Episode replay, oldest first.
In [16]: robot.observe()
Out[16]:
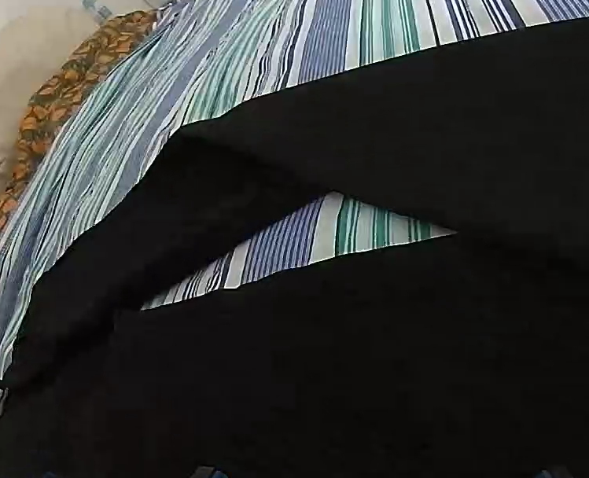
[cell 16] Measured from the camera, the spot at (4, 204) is 38.8 inches away.
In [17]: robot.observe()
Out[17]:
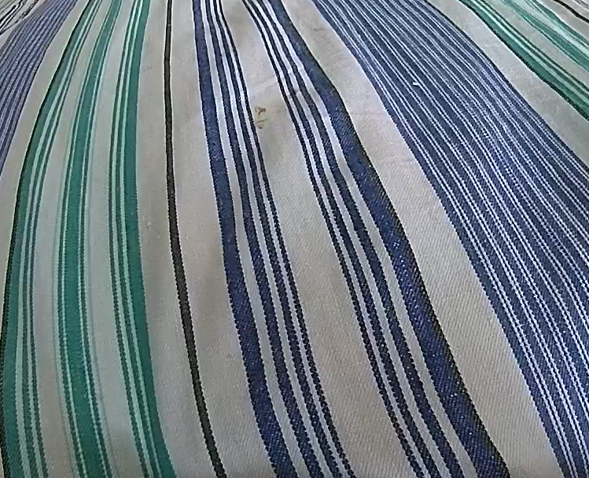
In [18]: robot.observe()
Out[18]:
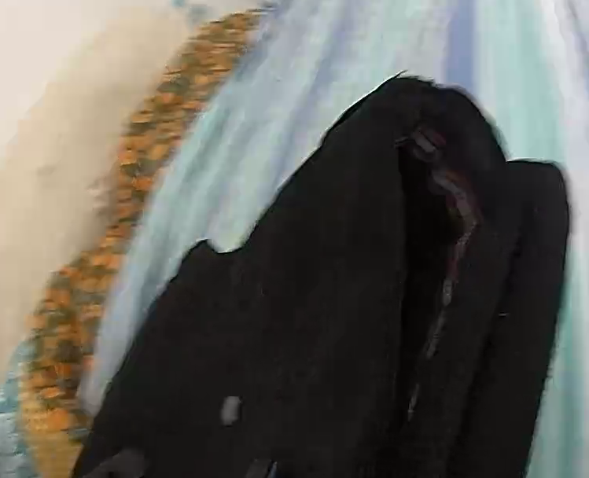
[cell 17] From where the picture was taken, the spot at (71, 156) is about 7.5 inches away.
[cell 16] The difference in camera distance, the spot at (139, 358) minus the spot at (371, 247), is 2.7 inches.
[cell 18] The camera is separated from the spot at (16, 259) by 45.3 inches.
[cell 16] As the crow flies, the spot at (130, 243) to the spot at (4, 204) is 30.9 inches.
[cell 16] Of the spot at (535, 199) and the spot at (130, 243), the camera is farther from the spot at (130, 243).
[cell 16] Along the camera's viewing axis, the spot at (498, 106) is 7.8 inches out.
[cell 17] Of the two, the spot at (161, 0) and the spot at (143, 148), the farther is the spot at (161, 0).
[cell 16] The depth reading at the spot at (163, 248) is 13.8 inches.
